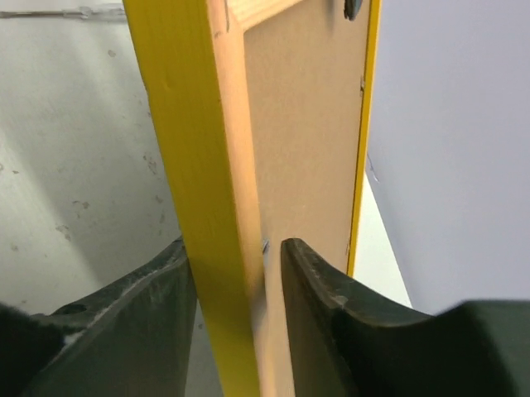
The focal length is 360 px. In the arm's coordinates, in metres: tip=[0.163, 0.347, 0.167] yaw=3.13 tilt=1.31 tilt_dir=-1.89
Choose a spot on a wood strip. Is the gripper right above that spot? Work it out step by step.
Wood strip: pixel (185, 32)
Where the gripper would land: (66, 268)
Error right in the image: about -0.071 m, ignoring height (the point only appears right of the landing spot because of the viewpoint)
Error up in the image: about 0.029 m
Image right, in the arm's axes = (cos(yaw), sin(yaw)) = (cos(3.13), sin(3.13)) = (-1.000, 0.012)
Image up, in the arm's axes = (-sin(yaw), cos(yaw)) = (-0.012, -1.000)
Move = error right * image right + error up * image up = -0.071 * (-1.000, 0.012) + 0.029 * (-0.012, -1.000) = (0.071, -0.030) m
Target = tip + move = (0.163, 0.347) + (0.071, -0.030) = (0.234, 0.317) m
Distance to move = sqrt(0.071^2 + (-0.030)^2) = 0.077 m
Lined up (within 0.02 m)? 0.077 >= 0.02, so no
